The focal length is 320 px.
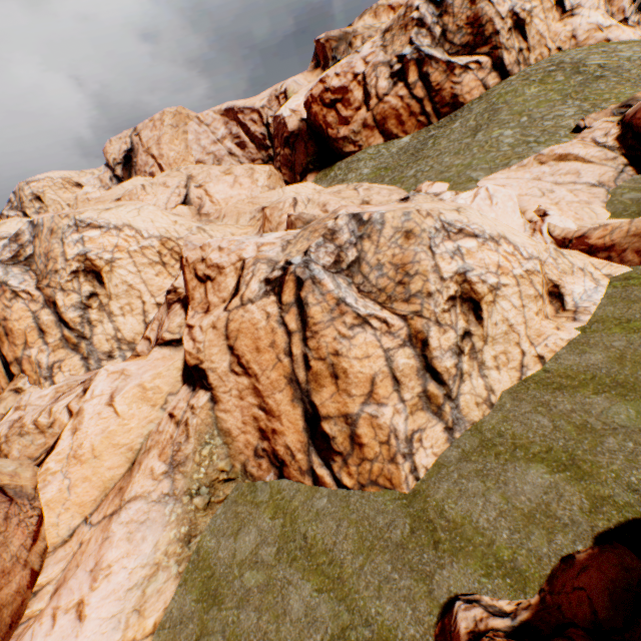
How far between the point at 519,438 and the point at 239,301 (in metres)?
10.5

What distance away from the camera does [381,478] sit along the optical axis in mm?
10172

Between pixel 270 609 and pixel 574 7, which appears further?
pixel 574 7

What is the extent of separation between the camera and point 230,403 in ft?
41.7

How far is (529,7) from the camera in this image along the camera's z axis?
38.4 m

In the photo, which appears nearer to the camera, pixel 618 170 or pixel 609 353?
pixel 609 353

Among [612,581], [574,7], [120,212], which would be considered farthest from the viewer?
[574,7]

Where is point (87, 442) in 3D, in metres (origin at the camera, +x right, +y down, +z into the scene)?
(-9.98, 5.21, 13.73)

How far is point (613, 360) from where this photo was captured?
1013 cm

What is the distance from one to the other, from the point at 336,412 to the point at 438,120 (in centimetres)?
4565

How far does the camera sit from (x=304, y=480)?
1157 cm

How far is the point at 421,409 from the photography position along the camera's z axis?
10.3 metres

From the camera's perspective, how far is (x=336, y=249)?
1206cm

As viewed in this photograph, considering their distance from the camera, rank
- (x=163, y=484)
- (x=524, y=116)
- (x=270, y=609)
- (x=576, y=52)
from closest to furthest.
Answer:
1. (x=270, y=609)
2. (x=163, y=484)
3. (x=524, y=116)
4. (x=576, y=52)

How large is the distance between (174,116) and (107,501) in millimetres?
82821

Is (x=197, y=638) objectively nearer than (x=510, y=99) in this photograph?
Yes

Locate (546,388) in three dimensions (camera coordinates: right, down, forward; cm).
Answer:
(734, 220, 1041)

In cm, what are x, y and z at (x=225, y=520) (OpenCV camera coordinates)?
(-351, 740, 1188)

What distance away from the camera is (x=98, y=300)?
24.3 metres

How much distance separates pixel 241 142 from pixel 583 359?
7453 cm

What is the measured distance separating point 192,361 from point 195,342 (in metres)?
0.80

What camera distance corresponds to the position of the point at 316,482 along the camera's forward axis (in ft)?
37.1

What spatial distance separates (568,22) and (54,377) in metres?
69.6
